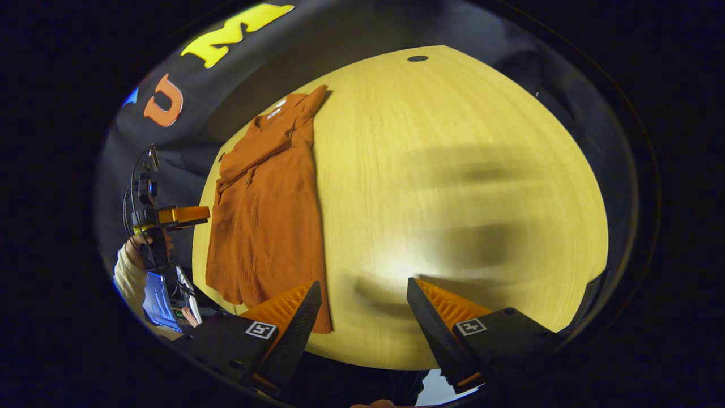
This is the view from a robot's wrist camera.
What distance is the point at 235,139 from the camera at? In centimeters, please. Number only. 59.2
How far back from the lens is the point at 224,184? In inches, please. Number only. 16.3
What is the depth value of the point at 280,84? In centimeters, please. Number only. 43.3
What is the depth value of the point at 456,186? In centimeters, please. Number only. 16.4
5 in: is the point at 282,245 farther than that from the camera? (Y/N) Y
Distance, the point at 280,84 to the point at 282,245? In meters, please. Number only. 0.603
